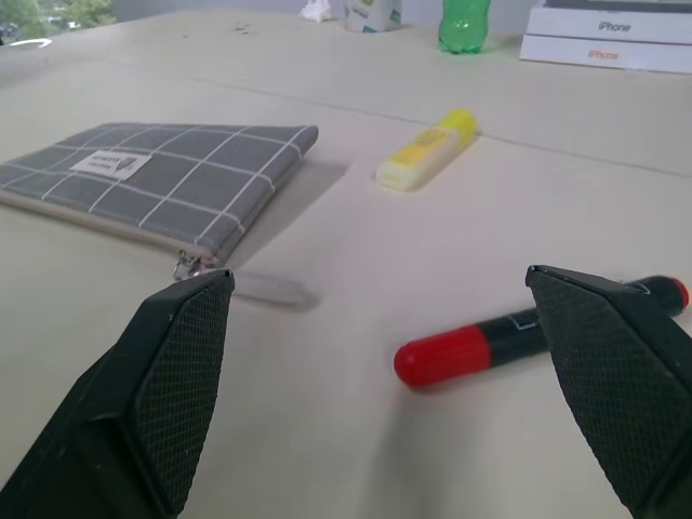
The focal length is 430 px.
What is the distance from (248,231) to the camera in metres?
0.23

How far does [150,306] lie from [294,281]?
12.9 cm

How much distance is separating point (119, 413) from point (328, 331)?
126 mm

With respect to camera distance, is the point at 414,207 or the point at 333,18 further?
the point at 333,18

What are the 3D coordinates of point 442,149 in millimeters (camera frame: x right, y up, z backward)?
(70, 75, -292)

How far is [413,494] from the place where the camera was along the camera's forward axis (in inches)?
5.05

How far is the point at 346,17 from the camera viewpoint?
2.029 ft

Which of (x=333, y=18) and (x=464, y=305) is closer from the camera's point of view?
(x=464, y=305)

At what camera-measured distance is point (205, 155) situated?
265 millimetres

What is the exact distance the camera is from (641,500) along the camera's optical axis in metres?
0.06

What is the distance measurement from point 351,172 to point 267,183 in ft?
0.22

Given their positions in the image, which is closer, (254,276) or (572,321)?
(572,321)

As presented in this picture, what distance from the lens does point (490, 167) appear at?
11.24 inches

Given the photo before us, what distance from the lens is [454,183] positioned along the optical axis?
0.884 feet

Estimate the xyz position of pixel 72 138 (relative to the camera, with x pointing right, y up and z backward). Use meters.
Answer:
(-0.199, 0.089, -0.314)

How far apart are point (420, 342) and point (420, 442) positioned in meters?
0.04

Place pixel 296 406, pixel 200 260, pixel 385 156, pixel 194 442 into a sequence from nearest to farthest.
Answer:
pixel 194 442
pixel 296 406
pixel 200 260
pixel 385 156

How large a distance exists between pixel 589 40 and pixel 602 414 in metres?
0.50

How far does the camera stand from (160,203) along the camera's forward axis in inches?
9.00

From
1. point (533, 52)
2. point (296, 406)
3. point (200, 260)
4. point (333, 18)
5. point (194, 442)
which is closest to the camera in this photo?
point (194, 442)

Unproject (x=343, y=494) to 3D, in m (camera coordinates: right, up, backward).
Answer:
(0.001, -0.070, -0.127)

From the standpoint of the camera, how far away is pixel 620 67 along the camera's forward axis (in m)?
0.45

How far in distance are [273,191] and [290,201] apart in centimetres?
1.5
